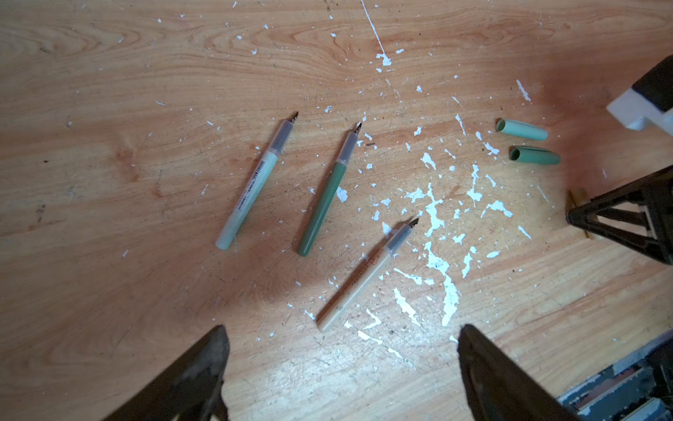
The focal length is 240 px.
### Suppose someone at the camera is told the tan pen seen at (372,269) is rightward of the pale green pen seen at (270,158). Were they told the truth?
yes

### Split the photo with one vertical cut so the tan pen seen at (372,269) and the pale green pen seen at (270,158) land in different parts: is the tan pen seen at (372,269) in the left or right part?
right

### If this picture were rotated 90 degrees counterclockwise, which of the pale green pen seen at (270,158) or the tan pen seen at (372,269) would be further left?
the pale green pen

